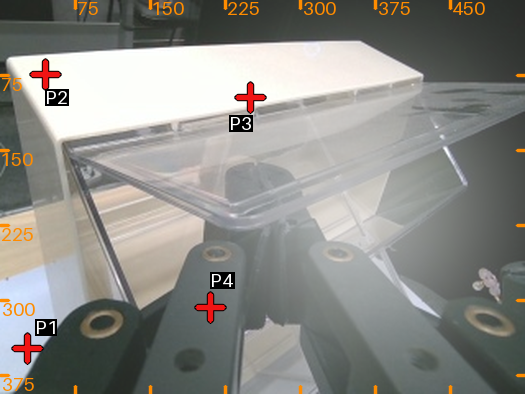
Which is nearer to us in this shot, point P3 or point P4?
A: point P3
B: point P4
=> B
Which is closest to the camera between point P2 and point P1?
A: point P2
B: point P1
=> A
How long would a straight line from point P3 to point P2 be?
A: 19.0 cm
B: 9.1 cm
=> B
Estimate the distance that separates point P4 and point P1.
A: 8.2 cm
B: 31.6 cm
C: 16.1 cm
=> B
